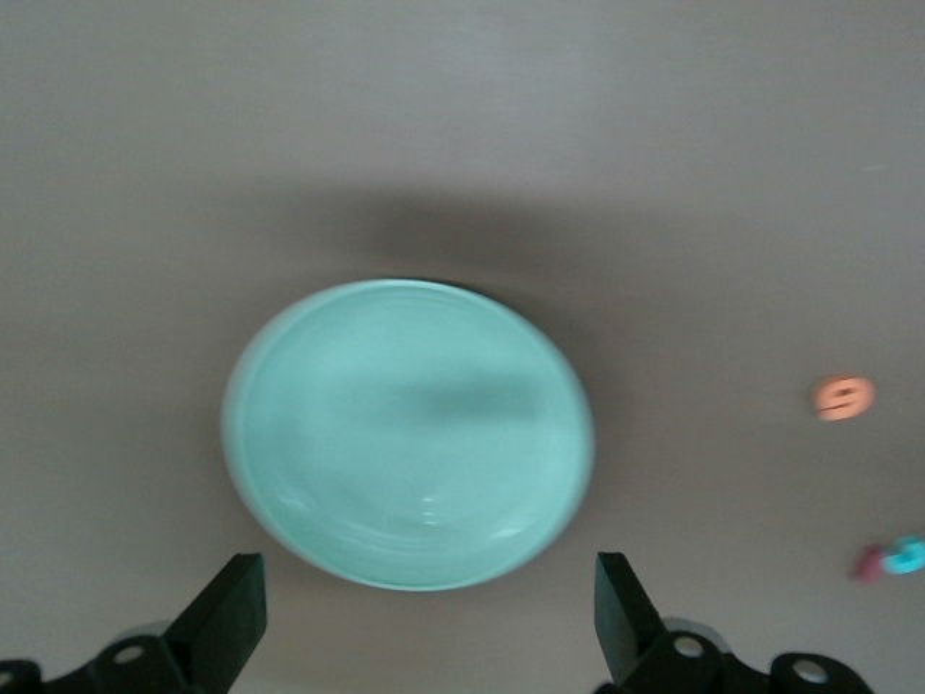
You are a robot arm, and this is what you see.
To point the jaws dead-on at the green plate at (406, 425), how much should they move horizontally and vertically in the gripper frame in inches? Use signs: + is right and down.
-1.0, -0.2
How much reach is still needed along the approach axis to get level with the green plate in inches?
6.7
